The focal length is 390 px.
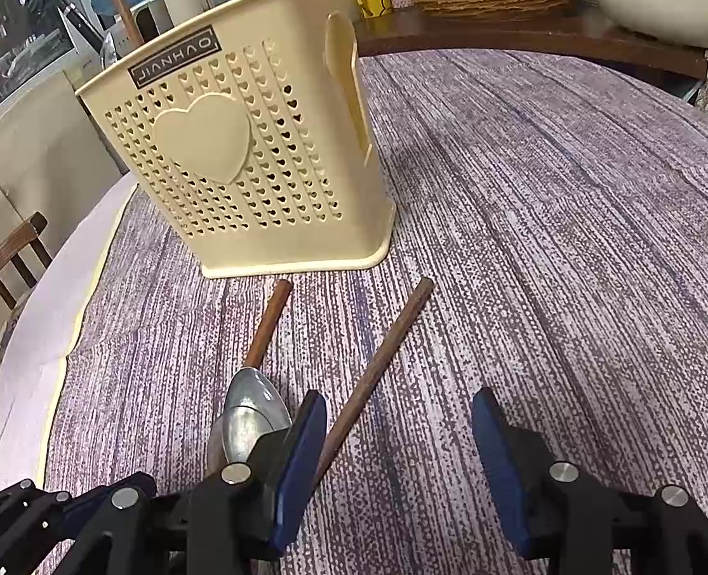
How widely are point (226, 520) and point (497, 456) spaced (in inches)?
2.56

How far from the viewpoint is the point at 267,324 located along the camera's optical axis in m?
0.211

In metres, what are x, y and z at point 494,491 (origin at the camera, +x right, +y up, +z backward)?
(0.033, -0.050, -0.081)

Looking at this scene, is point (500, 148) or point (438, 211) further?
point (500, 148)

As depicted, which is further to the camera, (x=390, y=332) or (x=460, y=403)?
(x=390, y=332)

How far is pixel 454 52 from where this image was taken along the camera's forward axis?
0.451 meters

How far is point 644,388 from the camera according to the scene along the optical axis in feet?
0.418

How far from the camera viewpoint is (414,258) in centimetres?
21.5

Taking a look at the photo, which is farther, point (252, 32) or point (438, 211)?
point (438, 211)

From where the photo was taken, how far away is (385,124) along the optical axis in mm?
334

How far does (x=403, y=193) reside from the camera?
0.848 feet

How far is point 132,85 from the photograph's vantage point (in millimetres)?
147

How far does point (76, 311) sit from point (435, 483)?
1.101ft

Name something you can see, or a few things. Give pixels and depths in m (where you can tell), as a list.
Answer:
- white pan (659,2)
- wooden chair (11,254)
- metal spoon (253,409): 0.162 m
- cream plastic holder (233,155): 0.175 m

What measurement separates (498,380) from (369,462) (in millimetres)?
64

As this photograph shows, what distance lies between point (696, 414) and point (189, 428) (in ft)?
0.794

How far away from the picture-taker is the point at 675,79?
1.344 ft

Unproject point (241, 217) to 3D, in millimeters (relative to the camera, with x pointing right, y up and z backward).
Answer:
(-64, 40, -214)
